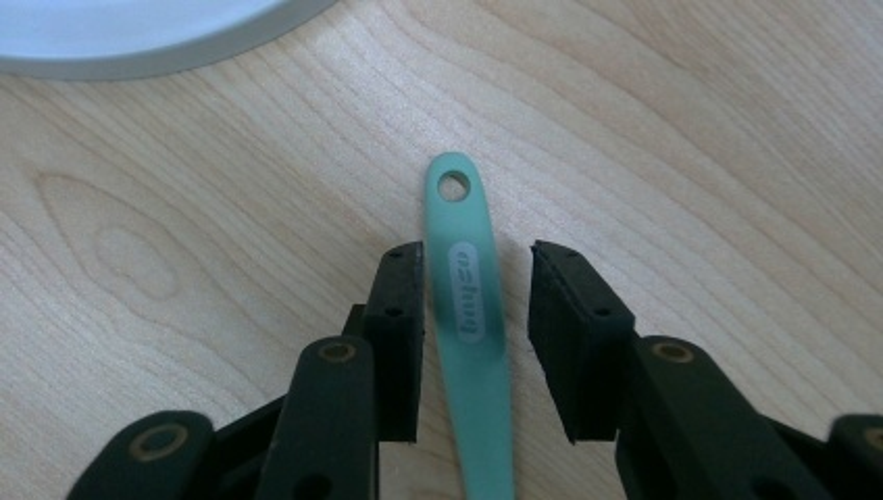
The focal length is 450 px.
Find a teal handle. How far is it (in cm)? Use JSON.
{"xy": [461, 248], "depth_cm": 10.3}
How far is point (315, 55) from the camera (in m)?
0.11
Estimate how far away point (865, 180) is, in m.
0.12
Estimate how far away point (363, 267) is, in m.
0.12
